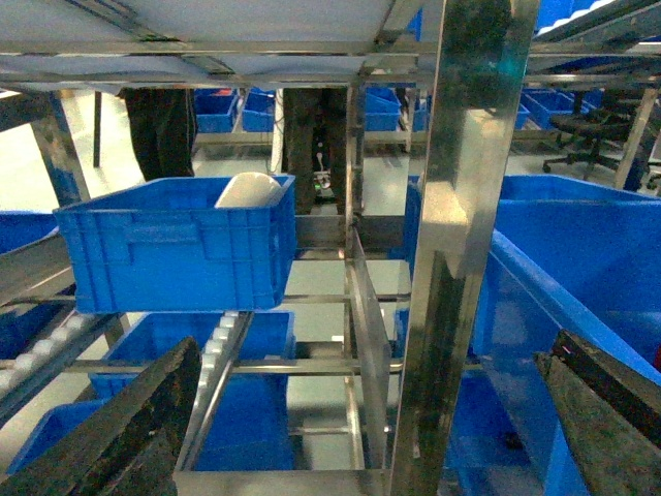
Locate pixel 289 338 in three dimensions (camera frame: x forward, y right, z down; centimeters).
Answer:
(94.8, -11.4, 17.7)

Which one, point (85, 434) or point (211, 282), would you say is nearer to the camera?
point (85, 434)

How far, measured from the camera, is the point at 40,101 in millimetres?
787

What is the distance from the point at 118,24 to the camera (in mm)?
308

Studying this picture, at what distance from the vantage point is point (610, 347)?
24.3cm

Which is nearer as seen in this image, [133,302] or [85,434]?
[85,434]

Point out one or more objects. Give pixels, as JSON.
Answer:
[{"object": "steel rack post", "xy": [465, 207]}]

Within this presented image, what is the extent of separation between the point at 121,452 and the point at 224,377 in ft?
1.568

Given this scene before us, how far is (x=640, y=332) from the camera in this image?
1.860ft

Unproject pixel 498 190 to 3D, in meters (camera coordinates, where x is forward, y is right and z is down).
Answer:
(0.201, 0.076, -0.033)

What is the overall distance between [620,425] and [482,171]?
5.41 inches

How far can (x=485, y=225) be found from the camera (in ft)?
0.688

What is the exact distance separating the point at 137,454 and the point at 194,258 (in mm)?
566

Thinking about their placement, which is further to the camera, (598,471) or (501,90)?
(501,90)

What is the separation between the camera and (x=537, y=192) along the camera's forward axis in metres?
1.000

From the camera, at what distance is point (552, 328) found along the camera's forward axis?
0.980ft

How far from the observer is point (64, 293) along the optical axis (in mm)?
870

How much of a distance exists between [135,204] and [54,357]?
385 mm
